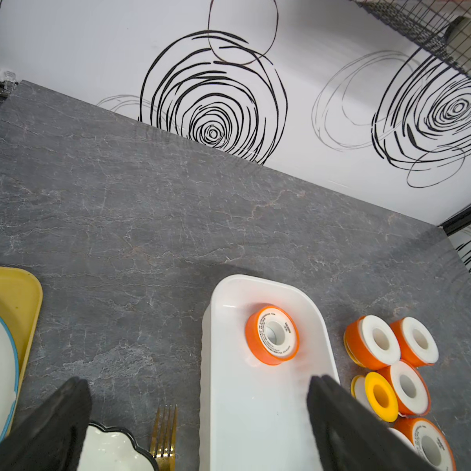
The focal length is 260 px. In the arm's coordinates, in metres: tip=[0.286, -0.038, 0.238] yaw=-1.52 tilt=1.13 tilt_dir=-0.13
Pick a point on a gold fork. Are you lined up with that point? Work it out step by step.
Gold fork: pixel (165, 426)
Going straight down, the gripper lands at: (119, 424)
Offset right in the picture ≈ 0.048 m
Offset up in the picture ≈ -0.001 m
Picture right, in the arm's axes = (cos(yaw), sin(yaw)) = (cos(-1.52), sin(-1.52)) = (0.051, -0.999)
Picture up, in the arm's axes = (-sin(yaw), cos(yaw)) = (0.999, 0.051)
Move = offset right * picture right + offset up * picture up = 0.048 * (0.051, -0.999) + (-0.001) * (0.999, 0.051) = (0.001, -0.048) m
Goal = tip + move = (0.286, -0.038) + (0.001, -0.048) = (0.287, -0.086) m
Length of the move = sqrt(0.001^2 + (-0.048)^2) = 0.048 m
Lined up (within 0.02 m)? 0.048 >= 0.02, so no
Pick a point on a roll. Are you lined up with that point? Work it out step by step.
Roll: pixel (371, 344)
Going straight down, the gripper lands at: (119, 424)
Offset right in the picture ≈ 0.340 m
Offset up in the picture ≈ 0.093 m
Picture right, in the arm's axes = (cos(yaw), sin(yaw)) = (cos(-1.52), sin(-1.52)) = (0.051, -0.999)
Picture up, in the arm's axes = (-sin(yaw), cos(yaw)) = (0.999, 0.051)
Move = offset right * picture right + offset up * picture up = 0.340 * (0.051, -0.999) + 0.093 * (0.999, 0.051) = (0.110, -0.335) m
Goal = tip + move = (0.286, -0.038) + (0.110, -0.335) = (0.396, -0.373) m
Length of the move = sqrt(0.110^2 + (-0.335)^2) = 0.353 m
Lined up (within 0.02 m)? 0.353 >= 0.02, so no
